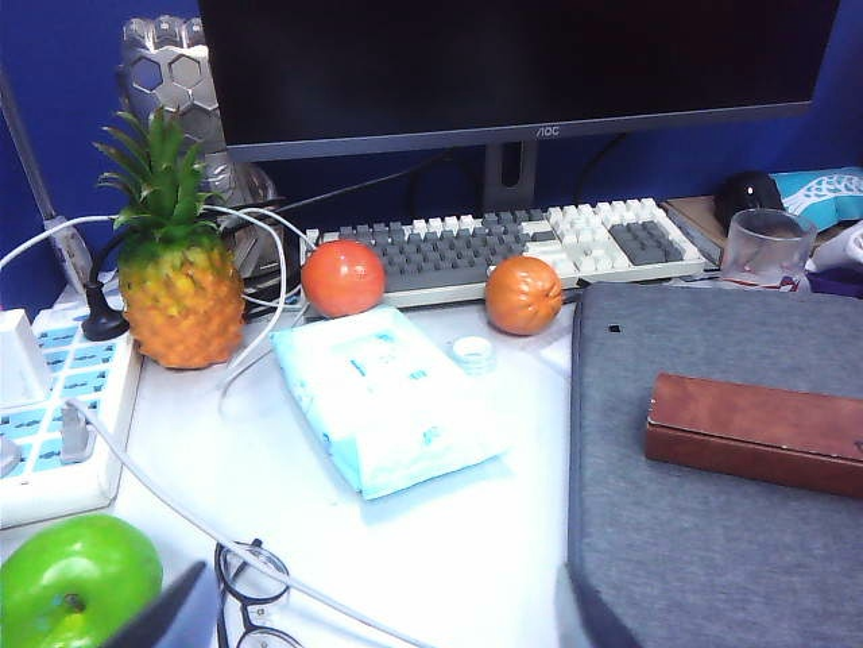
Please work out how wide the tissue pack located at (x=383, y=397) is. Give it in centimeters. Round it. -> 13 centimeters or so.
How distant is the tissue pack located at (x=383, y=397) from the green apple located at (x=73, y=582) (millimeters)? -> roughly 220 millimeters
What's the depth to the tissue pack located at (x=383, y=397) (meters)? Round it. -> I'd estimate 0.46 meters.
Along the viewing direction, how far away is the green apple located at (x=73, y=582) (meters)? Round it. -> The depth is 0.31 meters.
